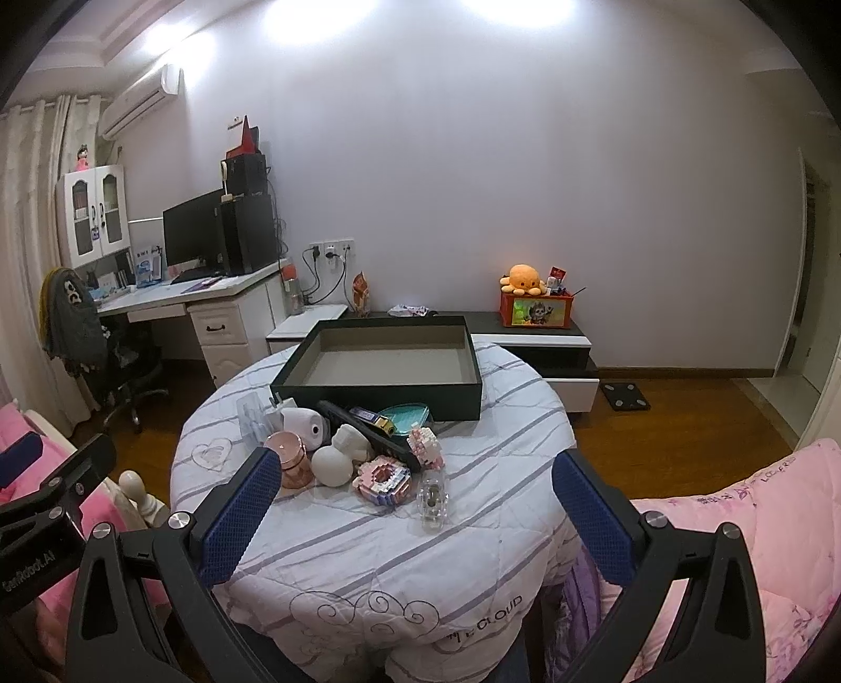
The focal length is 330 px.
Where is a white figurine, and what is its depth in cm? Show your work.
Pixel: (352, 441)
Edge pixels: (337, 431), (370, 458)
Apparent size = √((370 − 337)² + (458 − 431)²) = 43 px
Physical size ≈ 4.6 cm
Depth = focal length × physical size ÷ apparent size = 330 × 4.6 ÷ 43 = 35.3 cm
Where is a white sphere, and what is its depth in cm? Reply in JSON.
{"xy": [332, 467], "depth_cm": 31.7}
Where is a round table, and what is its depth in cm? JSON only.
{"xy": [473, 525], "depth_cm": 27.1}
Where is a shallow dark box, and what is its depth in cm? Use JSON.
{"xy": [379, 392], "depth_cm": 39.9}
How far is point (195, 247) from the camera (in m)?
1.45
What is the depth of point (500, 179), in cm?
133.5
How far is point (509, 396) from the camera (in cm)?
45.1
